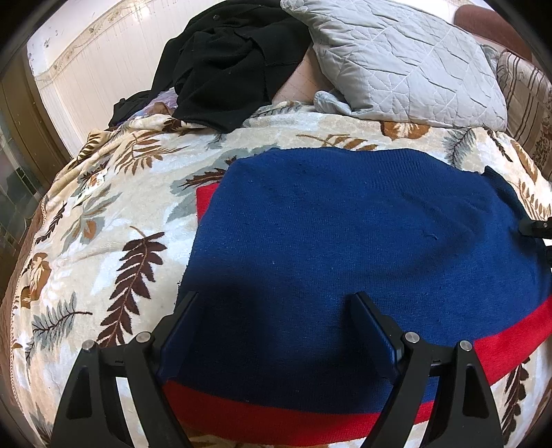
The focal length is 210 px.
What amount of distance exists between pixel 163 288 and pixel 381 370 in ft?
0.57

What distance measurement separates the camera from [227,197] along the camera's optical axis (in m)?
0.17

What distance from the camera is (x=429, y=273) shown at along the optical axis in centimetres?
11.5

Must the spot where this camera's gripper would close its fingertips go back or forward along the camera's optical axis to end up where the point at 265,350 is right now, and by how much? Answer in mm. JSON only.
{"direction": "back", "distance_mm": 23}

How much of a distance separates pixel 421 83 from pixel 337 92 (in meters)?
0.17

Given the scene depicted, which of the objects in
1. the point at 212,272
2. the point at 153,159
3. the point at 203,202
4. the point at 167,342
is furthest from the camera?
the point at 153,159

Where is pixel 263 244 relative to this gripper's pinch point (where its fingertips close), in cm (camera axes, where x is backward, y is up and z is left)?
(-1.5, 2.9, 0.8)

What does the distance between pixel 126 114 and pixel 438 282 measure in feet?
2.72

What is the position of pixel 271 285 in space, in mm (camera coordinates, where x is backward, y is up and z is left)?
(-129, -30, 2)

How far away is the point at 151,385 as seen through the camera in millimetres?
45

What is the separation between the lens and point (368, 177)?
18.0cm

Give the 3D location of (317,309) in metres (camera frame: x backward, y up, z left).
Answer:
(-0.118, -0.043, -0.025)

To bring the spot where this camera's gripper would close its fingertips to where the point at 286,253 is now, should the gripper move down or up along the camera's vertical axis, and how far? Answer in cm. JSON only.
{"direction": "up", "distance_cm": 2.4}

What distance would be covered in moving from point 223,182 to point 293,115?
0.22m

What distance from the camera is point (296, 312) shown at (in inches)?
4.67

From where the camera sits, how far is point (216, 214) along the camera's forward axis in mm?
156

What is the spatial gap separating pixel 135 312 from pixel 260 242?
0.13 meters

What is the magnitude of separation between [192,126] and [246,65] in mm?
163

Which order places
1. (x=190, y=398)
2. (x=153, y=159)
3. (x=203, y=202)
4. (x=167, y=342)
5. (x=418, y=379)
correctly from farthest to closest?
(x=153, y=159), (x=203, y=202), (x=190, y=398), (x=167, y=342), (x=418, y=379)

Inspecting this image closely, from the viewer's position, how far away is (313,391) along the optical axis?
0.306ft

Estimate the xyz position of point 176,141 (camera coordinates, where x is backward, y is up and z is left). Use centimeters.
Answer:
(-35.4, 18.9, 19.6)

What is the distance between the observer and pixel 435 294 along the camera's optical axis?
0.345 feet

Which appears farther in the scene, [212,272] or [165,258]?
[165,258]

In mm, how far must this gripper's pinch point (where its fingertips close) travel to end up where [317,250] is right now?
40

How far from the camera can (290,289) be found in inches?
5.01

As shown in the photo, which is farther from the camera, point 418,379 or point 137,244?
point 137,244

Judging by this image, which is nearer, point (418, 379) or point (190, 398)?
point (418, 379)
